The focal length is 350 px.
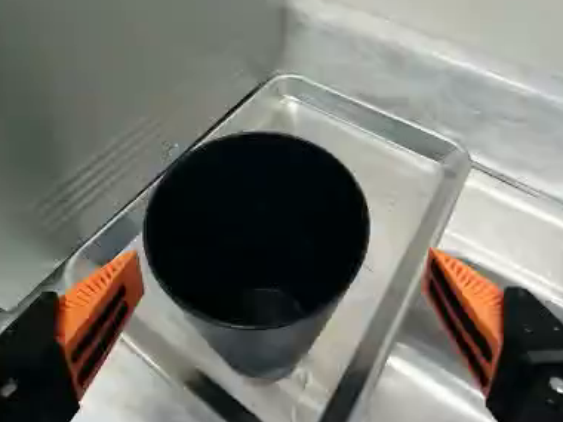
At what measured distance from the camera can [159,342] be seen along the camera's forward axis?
0.272 m

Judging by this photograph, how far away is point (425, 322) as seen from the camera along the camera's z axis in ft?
1.387

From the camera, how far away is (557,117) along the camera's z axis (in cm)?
32.1

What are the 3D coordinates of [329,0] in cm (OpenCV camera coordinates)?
(5.4, -23.6, 37.8)

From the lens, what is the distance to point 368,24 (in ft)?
1.191

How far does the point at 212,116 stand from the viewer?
34.5 centimetres

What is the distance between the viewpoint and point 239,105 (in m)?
0.381

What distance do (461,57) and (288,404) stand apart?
0.342 metres

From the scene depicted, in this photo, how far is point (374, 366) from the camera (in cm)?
24.9

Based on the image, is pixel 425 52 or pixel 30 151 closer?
pixel 30 151

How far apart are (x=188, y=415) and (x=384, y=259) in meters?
0.191

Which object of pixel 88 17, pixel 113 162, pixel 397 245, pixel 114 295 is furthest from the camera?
pixel 397 245

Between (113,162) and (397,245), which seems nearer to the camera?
(113,162)

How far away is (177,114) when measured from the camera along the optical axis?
0.972ft

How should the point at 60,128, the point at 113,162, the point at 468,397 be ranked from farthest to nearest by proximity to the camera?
the point at 468,397
the point at 113,162
the point at 60,128

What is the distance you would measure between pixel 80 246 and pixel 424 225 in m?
0.293

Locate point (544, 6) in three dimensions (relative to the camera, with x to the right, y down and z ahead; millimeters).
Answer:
(224, -174, 284)

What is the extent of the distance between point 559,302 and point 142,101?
1.244 feet

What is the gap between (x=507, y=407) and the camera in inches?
4.76

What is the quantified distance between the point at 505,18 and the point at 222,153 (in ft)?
1.014

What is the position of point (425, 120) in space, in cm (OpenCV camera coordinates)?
(16.3, -10.2, 39.2)

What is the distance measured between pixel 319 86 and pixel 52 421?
0.383 meters
